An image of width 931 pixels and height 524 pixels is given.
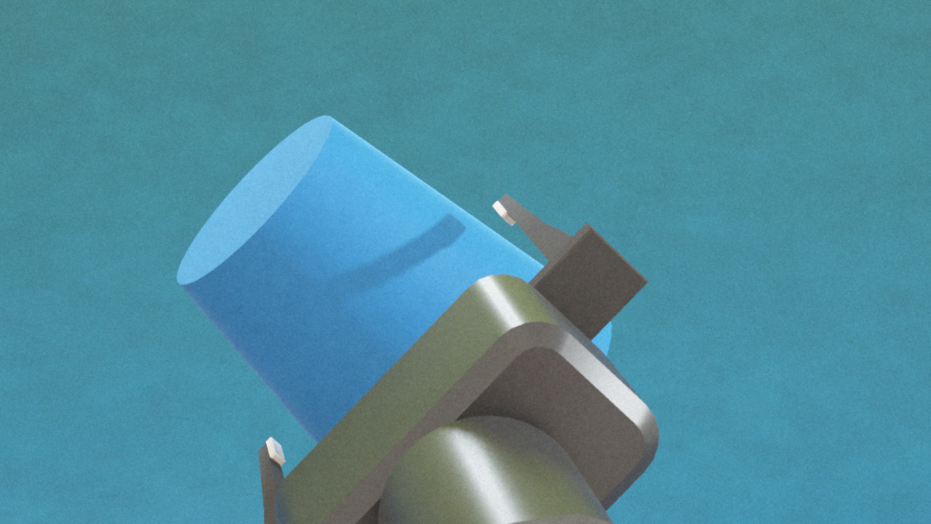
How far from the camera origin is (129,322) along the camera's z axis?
8.018 feet

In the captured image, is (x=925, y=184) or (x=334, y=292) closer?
(x=334, y=292)

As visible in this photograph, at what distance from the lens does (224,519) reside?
87.42 inches

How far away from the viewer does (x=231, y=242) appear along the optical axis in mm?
613

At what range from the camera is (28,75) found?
110.02 inches

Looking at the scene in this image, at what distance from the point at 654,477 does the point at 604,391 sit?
1.802 metres

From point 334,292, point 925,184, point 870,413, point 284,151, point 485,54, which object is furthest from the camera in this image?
point 485,54

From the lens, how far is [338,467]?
50.3 cm

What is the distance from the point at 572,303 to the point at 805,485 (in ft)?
5.815

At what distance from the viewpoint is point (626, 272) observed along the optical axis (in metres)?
0.533

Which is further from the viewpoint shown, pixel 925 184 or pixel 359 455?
pixel 925 184

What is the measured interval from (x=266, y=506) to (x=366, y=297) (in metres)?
0.062

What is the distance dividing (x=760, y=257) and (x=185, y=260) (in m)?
1.940

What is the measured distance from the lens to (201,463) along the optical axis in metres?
2.279

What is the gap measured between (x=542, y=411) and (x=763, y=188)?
2.178 meters

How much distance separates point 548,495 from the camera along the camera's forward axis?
17.03 inches

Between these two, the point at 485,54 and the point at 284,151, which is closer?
the point at 284,151

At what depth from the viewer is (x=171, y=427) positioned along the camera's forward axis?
7.609 ft

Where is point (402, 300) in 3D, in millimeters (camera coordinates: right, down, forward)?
(-17, 10, 607)

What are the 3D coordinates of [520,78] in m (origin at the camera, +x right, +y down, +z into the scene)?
(0.068, -0.227, 2.798)

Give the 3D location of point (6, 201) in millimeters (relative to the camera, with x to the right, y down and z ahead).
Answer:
(-528, -69, 2602)

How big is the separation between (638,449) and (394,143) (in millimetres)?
2215

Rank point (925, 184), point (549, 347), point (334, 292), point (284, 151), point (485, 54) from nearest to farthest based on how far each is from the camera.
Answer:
point (549, 347), point (334, 292), point (284, 151), point (925, 184), point (485, 54)
